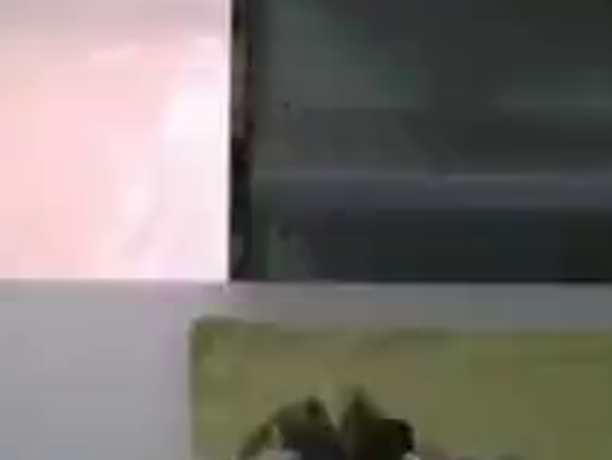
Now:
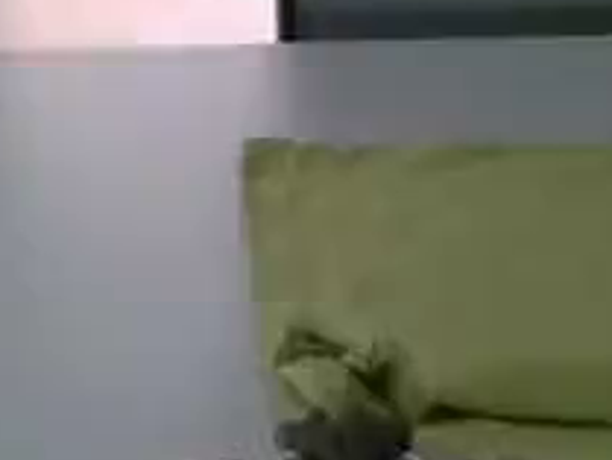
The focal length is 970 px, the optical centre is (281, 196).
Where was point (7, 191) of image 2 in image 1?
out of view
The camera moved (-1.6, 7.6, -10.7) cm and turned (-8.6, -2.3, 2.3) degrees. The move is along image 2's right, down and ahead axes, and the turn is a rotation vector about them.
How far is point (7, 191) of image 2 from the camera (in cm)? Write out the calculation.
In image 1: out of view, so can't triangulate
Depth by eye ≈ 45.2 cm
